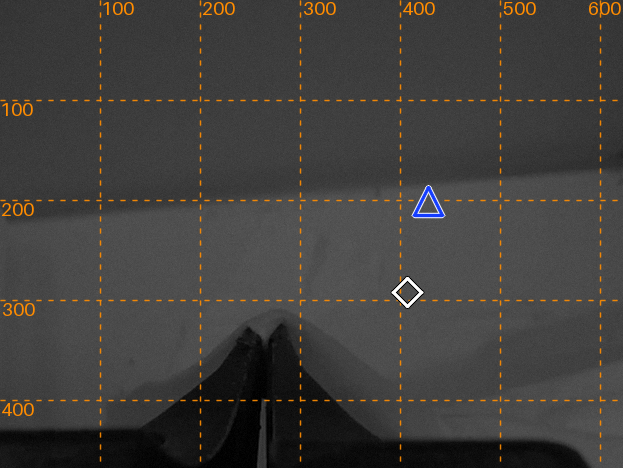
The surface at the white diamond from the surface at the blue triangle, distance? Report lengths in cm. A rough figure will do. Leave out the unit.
16
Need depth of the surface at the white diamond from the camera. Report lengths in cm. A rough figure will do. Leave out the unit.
67
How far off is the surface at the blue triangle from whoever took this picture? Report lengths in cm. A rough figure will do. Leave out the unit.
77
